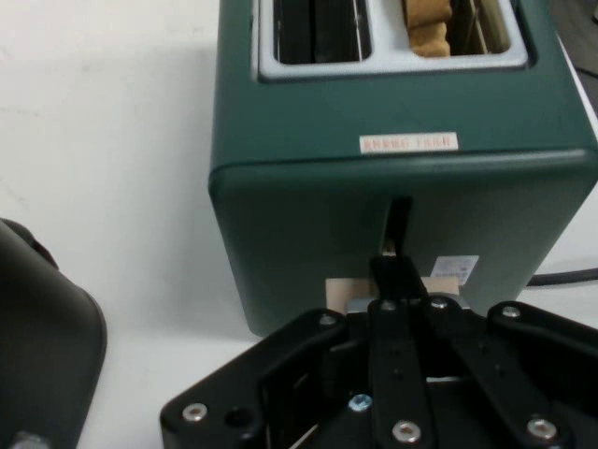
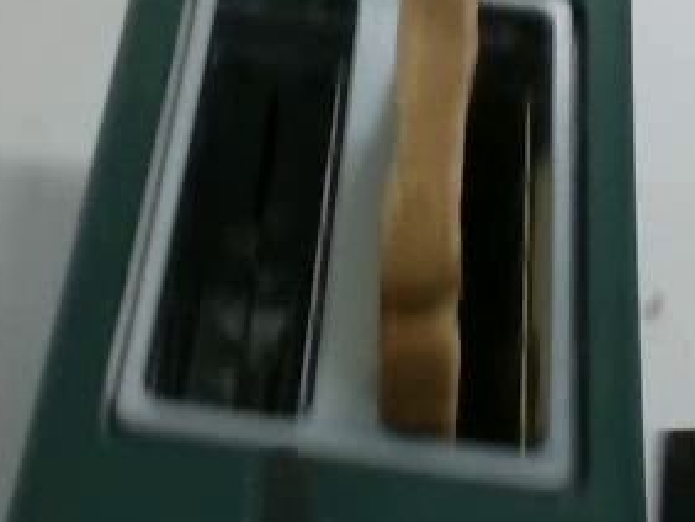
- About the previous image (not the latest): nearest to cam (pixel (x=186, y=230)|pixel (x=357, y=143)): pixel (x=357, y=143)
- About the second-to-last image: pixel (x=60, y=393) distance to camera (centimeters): 26.6
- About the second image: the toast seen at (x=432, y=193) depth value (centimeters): 27.3
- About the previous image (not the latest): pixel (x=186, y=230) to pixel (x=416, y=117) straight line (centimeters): 19.5
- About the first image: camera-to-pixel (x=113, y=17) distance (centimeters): 44.2
